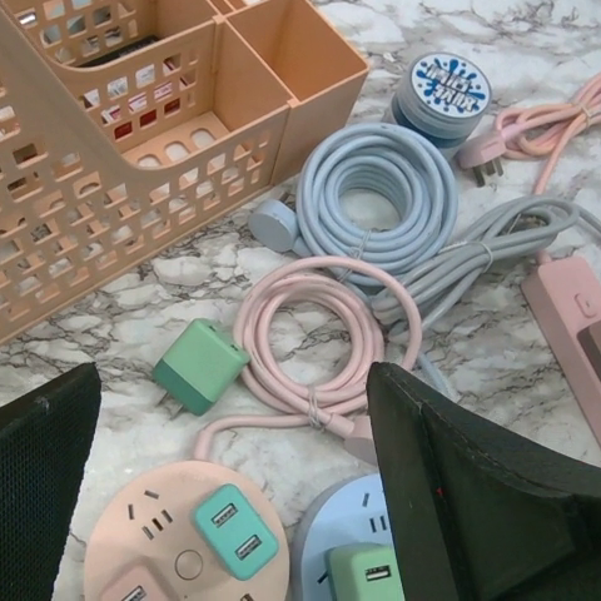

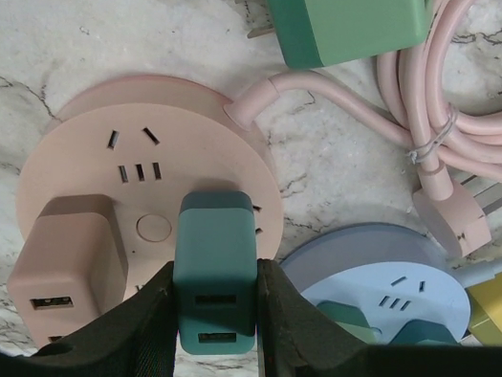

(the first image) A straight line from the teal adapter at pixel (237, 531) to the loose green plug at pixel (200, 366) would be 3.9 in long.
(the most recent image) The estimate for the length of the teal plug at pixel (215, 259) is 2.2 in.
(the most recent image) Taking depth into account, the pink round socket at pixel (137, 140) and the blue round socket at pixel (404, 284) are 5.5 in apart.
